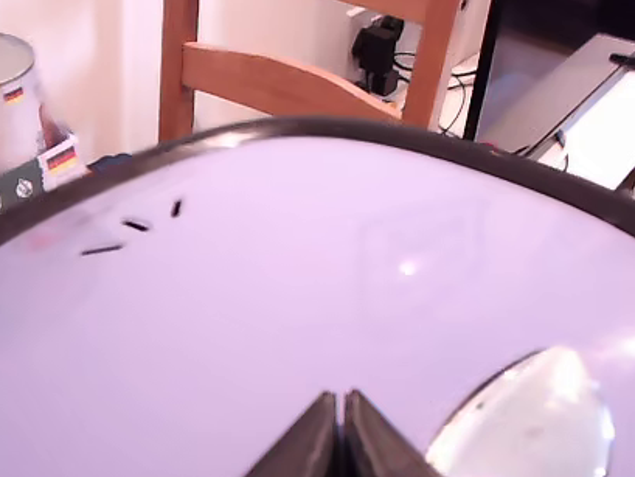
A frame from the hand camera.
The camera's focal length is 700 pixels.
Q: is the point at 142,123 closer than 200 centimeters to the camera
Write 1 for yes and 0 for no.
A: 1
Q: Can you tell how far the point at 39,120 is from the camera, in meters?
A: 0.531 meters.
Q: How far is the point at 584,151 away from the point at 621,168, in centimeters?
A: 8.0 centimeters.
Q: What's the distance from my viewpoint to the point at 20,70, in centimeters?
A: 50.1 centimeters.
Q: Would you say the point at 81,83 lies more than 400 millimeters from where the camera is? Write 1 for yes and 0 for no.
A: 1
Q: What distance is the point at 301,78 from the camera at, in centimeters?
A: 74.1 centimeters.
